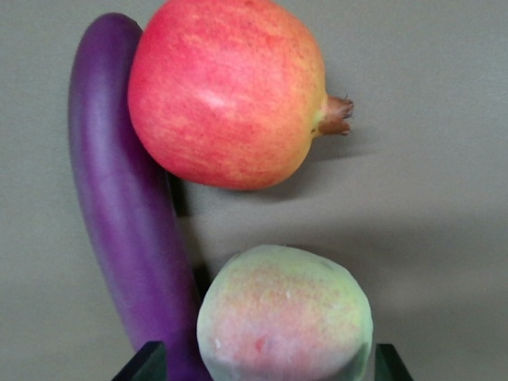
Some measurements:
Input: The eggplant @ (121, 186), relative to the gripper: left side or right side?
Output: Left for the eggplant @ (121, 186).
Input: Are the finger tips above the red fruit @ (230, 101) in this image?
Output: No.
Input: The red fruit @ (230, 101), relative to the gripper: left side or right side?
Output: Left for the red fruit @ (230, 101).
